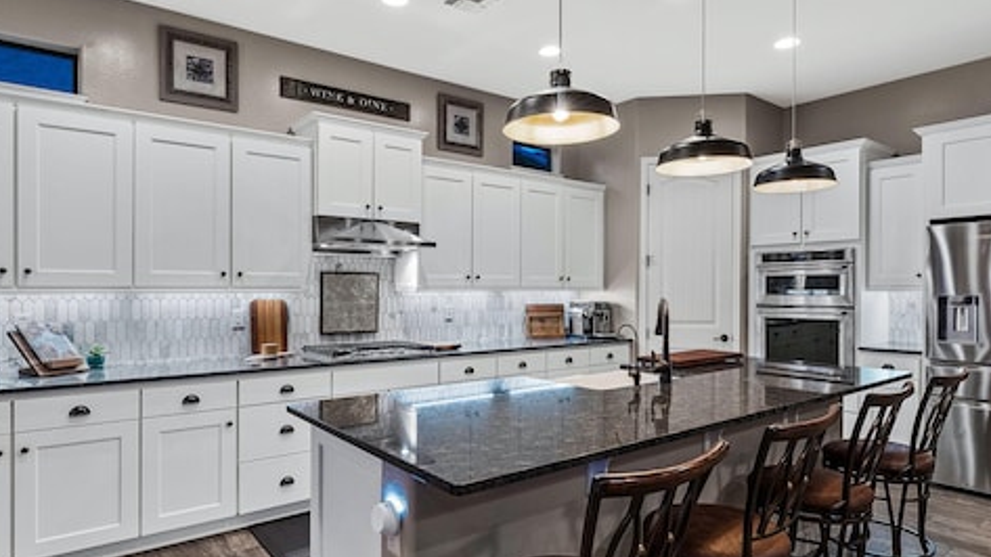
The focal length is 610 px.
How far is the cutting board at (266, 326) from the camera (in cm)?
412.5
